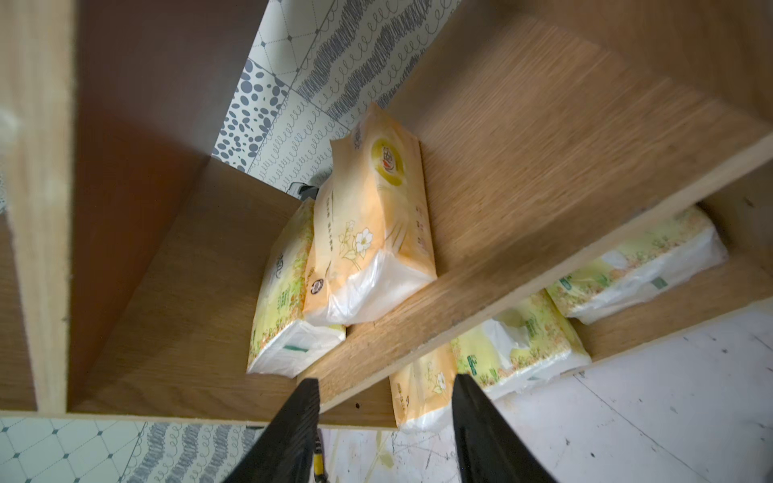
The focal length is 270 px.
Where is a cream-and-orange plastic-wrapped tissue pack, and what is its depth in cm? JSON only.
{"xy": [374, 257], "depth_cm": 13.4}
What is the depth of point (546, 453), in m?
0.23
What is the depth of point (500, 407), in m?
0.27
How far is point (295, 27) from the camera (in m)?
0.38
